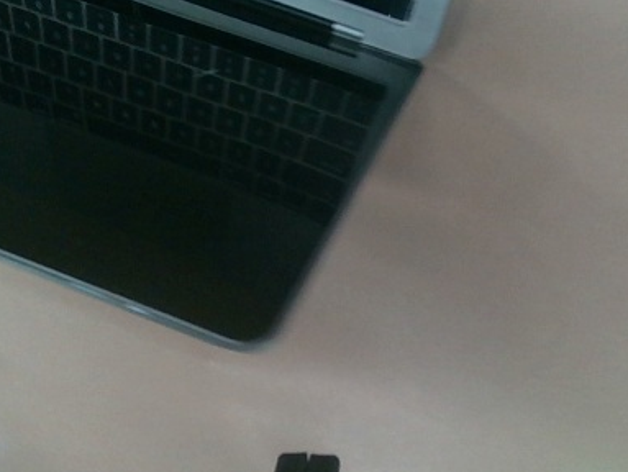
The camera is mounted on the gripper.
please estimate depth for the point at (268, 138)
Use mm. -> 224 millimeters from the camera.
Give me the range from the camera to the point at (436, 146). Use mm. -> 332 millimeters from the camera.
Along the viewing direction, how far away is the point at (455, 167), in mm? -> Close to 335 millimeters.
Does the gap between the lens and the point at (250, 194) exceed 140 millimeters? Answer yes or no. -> Yes
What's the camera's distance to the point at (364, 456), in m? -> Approximately 0.477 meters.
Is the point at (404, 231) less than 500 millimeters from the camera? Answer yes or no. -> Yes
